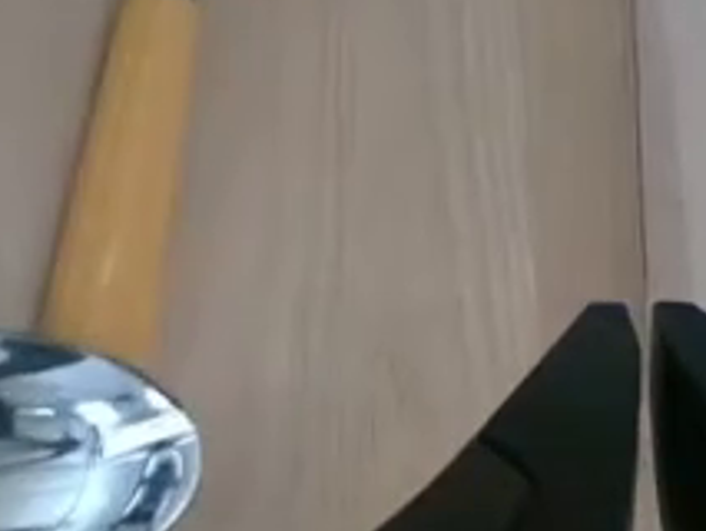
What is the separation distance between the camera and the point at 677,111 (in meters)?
0.263

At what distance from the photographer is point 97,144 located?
193 millimetres

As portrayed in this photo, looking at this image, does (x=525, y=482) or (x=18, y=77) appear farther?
(x=18, y=77)

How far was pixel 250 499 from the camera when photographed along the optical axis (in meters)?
0.198

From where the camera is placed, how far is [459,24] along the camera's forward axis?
237mm

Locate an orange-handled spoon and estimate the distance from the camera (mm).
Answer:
(147, 101), 196 mm

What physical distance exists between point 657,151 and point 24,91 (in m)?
0.145

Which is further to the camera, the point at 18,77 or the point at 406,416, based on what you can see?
the point at 406,416

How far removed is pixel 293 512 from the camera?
201mm

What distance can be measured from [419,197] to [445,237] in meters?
0.010

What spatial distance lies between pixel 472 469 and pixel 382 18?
0.171 metres

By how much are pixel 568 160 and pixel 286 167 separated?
0.230ft

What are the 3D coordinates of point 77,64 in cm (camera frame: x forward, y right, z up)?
(19.8, -4.8, 3.6)

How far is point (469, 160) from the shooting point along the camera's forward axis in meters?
0.232

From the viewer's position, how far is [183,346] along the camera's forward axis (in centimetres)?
19.8

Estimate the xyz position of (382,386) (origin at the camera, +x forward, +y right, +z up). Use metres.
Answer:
(0.213, 0.007, -0.023)

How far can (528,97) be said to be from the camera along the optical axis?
242 millimetres
